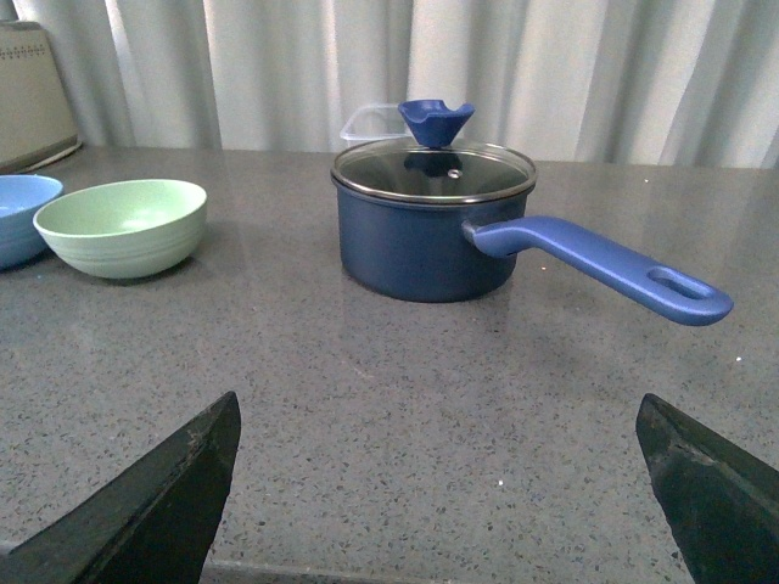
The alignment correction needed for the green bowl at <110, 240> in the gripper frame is 223 millimetres to the left and 77 millimetres down.
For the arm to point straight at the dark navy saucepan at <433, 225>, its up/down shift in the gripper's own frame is 61 millimetres down.
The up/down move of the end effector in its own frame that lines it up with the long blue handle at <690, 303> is 38 millimetres down.
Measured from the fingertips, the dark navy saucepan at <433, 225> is 264 millimetres away.
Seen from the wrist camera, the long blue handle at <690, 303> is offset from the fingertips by 124 millimetres to the right.
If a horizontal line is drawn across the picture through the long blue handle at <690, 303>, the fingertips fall below it.
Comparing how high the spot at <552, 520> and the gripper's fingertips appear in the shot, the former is lower.
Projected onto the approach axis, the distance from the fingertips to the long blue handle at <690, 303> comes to 106 millimetres.
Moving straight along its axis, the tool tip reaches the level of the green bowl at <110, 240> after 264 millimetres.
